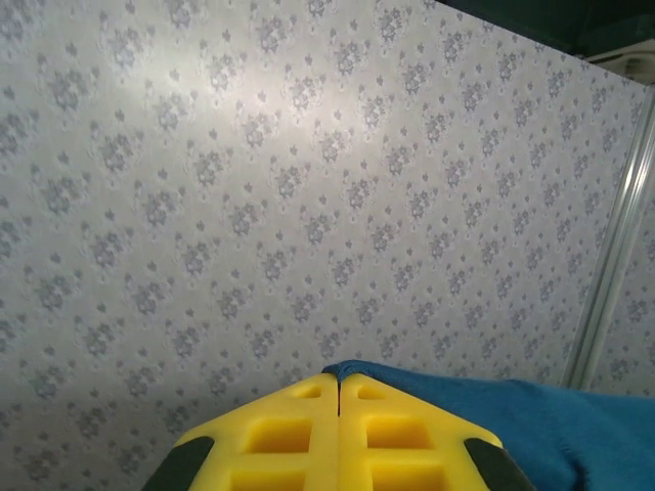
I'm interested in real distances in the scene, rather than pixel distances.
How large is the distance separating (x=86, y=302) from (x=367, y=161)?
0.454m

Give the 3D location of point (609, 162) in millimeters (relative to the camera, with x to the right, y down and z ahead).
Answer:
(568, -172, 814)

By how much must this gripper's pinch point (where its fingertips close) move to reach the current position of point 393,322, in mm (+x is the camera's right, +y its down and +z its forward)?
(108, 102, 625)

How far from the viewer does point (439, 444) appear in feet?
0.203

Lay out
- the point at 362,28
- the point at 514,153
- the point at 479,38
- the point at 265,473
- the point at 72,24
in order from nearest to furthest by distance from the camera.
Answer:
the point at 265,473 → the point at 72,24 → the point at 362,28 → the point at 479,38 → the point at 514,153

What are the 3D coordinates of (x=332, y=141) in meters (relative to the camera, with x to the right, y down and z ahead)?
(-0.001, -0.159, 0.610)

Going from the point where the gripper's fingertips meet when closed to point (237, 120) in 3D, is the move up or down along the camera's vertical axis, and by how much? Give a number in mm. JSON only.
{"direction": "up", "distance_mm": 210}

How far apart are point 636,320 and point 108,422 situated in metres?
0.981

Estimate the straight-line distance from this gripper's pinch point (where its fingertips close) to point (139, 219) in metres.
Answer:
0.524

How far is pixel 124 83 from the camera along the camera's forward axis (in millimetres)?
501

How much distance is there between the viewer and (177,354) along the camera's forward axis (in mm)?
597

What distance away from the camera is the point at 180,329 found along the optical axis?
0.592 m

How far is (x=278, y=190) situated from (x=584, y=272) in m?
0.691

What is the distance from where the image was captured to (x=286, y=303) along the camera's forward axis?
2.099ft

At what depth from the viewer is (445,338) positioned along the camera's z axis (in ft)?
2.513

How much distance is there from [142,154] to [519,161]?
632mm

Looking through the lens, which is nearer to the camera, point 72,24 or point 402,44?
point 72,24

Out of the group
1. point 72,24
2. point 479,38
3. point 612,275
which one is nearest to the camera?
point 72,24

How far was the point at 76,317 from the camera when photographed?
539 mm

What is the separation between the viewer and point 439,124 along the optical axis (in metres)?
0.666

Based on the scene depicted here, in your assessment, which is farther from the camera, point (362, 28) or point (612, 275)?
point (612, 275)

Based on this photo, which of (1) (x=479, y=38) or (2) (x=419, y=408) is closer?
(2) (x=419, y=408)

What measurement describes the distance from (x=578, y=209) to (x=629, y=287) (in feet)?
0.657

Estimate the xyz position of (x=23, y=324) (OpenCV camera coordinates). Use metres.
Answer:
(-0.405, 0.103, 0.520)

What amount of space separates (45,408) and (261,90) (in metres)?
0.534

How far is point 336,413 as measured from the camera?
0.233 ft

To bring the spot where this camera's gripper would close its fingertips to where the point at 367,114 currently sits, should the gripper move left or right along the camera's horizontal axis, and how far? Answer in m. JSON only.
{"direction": "right", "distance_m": 0.053}
